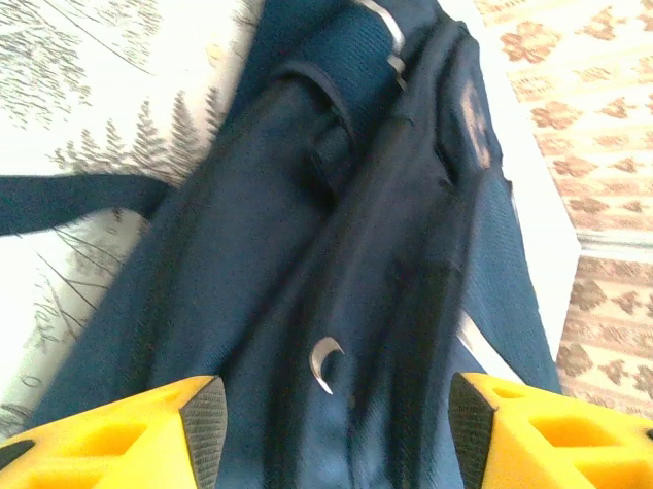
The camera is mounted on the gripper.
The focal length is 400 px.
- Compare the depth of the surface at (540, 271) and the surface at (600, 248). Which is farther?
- the surface at (600, 248)
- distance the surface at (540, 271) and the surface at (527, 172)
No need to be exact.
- 19cm
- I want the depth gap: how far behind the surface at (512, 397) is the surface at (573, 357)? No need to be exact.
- 74cm
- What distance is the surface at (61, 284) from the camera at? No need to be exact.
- 17cm
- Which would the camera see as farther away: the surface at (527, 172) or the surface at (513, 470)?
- the surface at (527, 172)
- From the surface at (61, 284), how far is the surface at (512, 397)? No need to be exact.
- 18cm
